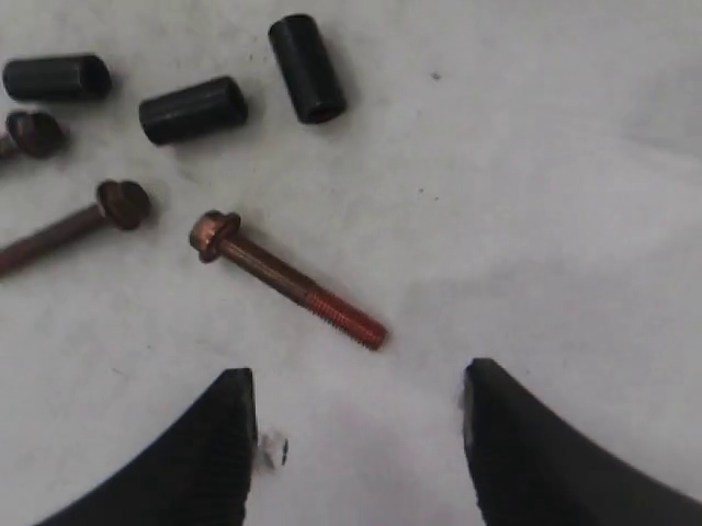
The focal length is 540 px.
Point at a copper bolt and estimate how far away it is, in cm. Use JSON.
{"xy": [215, 236], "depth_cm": 17.5}
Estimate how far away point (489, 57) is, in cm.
17.5
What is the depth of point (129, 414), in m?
0.190
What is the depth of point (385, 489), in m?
0.175
